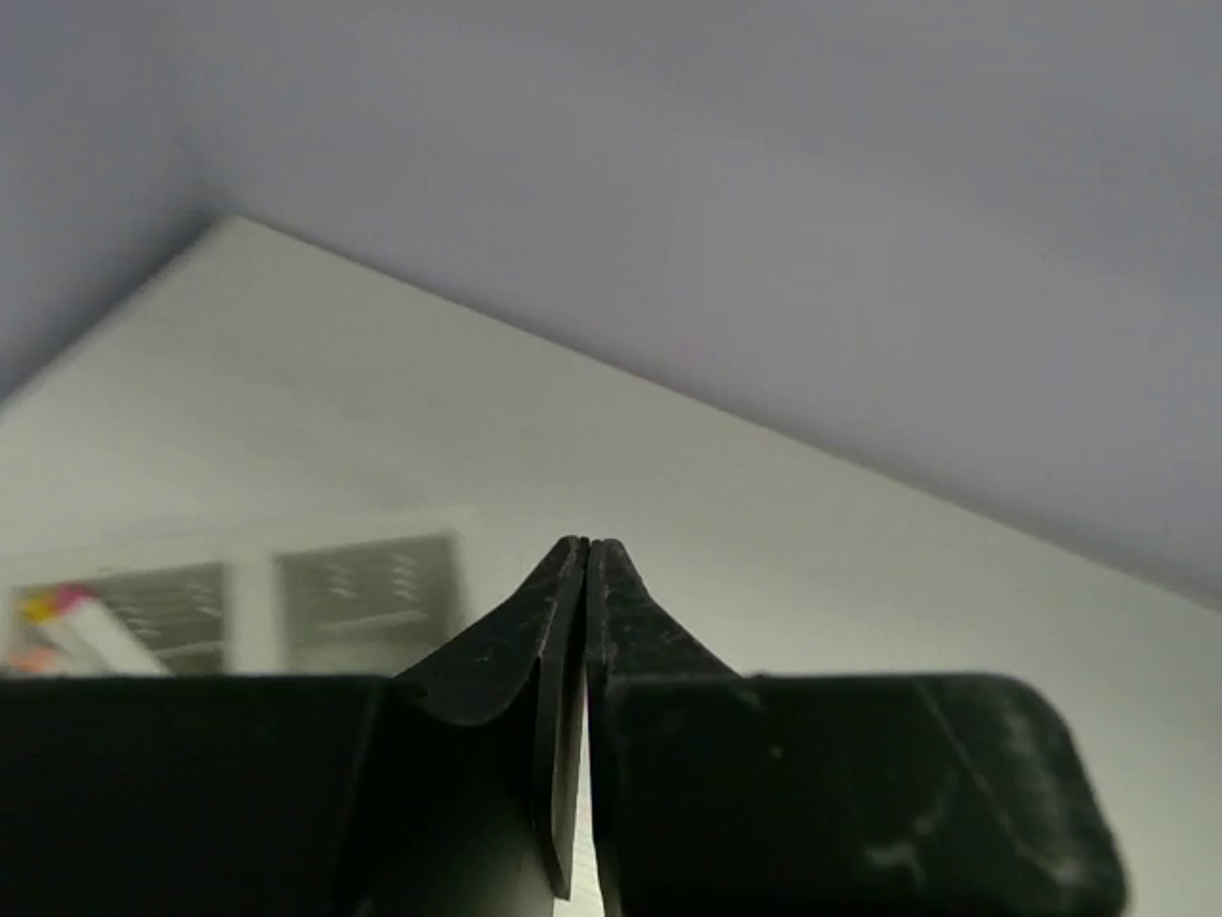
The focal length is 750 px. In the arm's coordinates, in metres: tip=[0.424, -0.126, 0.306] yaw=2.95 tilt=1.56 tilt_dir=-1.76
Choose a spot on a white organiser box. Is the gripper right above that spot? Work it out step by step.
White organiser box: at (363, 593)
Spot straight below the gripper: (470, 857)
Offset right in the image ≈ -0.068 m
Offset up in the image ≈ 0.096 m
Image right, in the arm's axes = (cos(yaw), sin(yaw)) = (cos(2.95), sin(2.95)) = (-0.982, 0.190)
Image up, in the arm's axes = (-sin(yaw), cos(yaw)) = (-0.190, -0.982)
Move = offset right · image right + offset up · image up = -0.068 · (-0.982, 0.190) + 0.096 · (-0.190, -0.982) = (0.049, -0.107) m
Target = tip + move = (0.424, -0.126) + (0.049, -0.107) = (0.473, -0.233) m
Length of the move = √(0.049² + (-0.107)²) = 0.118 m
Lined up (within 0.02 m)? 0.118 ≥ 0.02, so no
